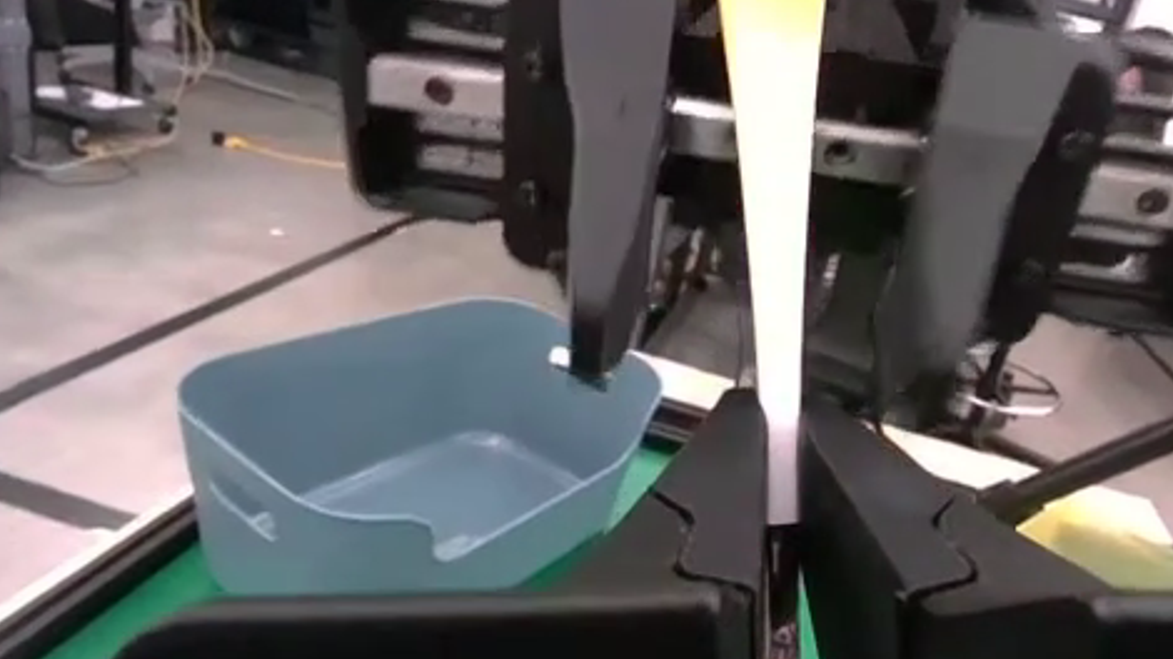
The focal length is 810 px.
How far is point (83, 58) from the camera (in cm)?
379.0
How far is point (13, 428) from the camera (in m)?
1.716
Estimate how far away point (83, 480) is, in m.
1.624
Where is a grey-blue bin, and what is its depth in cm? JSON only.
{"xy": [410, 458], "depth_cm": 59.2}
